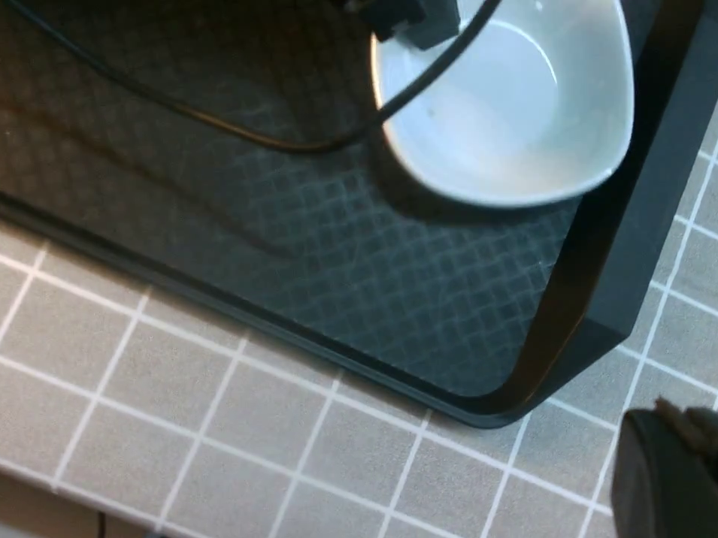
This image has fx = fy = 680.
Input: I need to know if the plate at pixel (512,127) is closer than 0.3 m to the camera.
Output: no
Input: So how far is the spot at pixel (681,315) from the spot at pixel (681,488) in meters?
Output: 0.306 m
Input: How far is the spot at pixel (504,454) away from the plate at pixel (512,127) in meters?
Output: 0.169 m
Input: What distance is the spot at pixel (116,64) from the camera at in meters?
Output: 0.328 m
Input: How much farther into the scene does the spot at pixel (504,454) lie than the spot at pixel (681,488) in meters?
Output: 0.250 m
